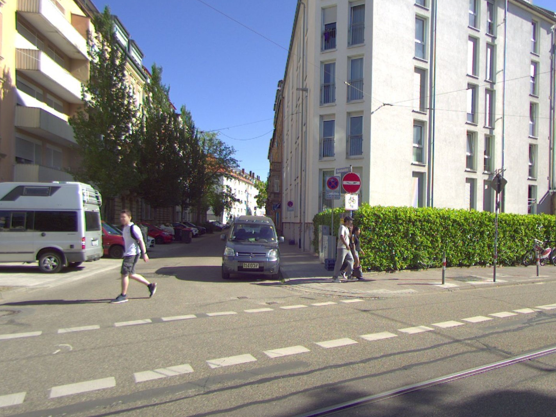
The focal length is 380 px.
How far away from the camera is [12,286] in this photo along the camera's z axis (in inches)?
368

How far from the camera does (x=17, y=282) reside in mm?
10628

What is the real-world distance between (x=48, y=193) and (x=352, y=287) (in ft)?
32.8

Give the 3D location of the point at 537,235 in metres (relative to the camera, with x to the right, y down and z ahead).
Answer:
(10.88, 1.10, 15.12)

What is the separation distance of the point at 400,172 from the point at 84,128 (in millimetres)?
15588

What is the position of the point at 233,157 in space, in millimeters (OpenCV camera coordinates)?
(-5987, -6805, 55034)

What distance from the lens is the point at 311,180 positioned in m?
20.1

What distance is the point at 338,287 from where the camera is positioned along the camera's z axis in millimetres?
9238

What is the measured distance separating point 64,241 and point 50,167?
1170 cm

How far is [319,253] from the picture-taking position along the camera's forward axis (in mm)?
15245

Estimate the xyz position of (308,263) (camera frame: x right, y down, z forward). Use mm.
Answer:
(1104, 1902, 13685)

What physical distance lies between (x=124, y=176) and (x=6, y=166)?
569cm

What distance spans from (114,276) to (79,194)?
134 inches

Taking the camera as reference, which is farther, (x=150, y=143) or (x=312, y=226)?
(x=150, y=143)

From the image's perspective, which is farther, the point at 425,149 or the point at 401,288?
the point at 425,149

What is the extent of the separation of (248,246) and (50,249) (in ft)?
22.0

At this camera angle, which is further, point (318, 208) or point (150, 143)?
point (150, 143)

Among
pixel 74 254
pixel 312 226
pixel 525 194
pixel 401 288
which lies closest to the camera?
pixel 401 288

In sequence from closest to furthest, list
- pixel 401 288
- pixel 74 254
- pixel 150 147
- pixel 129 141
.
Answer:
1. pixel 401 288
2. pixel 74 254
3. pixel 129 141
4. pixel 150 147

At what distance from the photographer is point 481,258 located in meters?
13.6

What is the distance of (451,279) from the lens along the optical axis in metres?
10.1

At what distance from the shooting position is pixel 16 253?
41.3 ft

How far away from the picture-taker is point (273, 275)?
1116 centimetres
